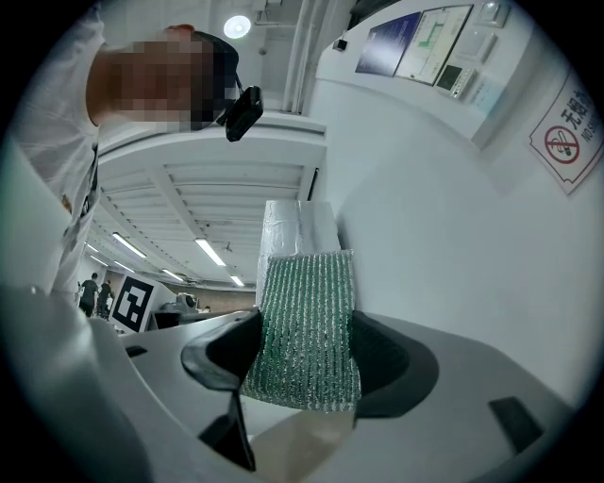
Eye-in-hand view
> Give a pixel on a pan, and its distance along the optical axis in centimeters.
This photo doesn't show any pan.
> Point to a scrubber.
(307, 325)
